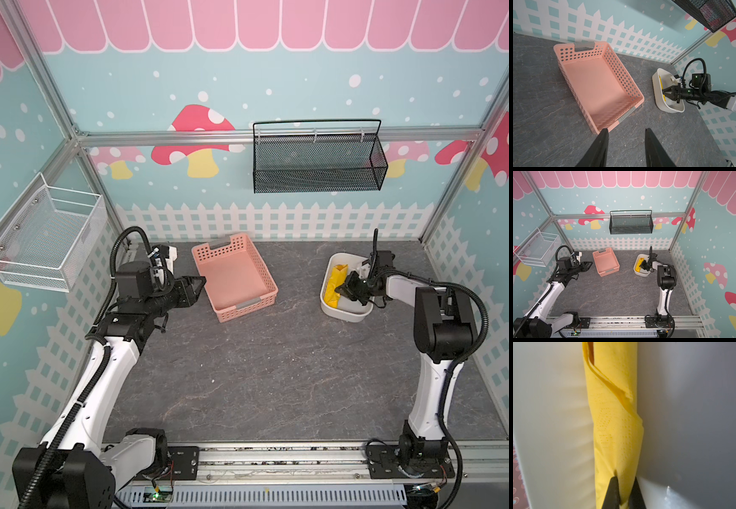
To aim straight at the paper napkin at (x=616, y=420), how far up or down in the gripper's own frame should the gripper travel? Answer: The up/down offset of the paper napkin at (x=616, y=420) from the tool axis, in the tool frame, is 1.9 in up.
